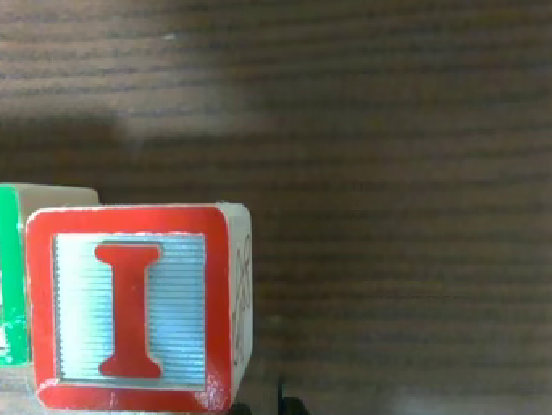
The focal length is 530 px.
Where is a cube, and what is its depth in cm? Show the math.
Location: (139, 268)
Opposite edges: (138, 205), (142, 409)
Size in the image = √((142 - 138)² + (409 - 205)²) = 204 px
Physical size ≈ 2.9 cm
Depth = focal length × physical size / size in the image = 530 × 2.9 / 204 = 7.5 cm
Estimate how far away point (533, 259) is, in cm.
9.8
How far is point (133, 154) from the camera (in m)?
0.104
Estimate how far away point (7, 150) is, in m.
0.106
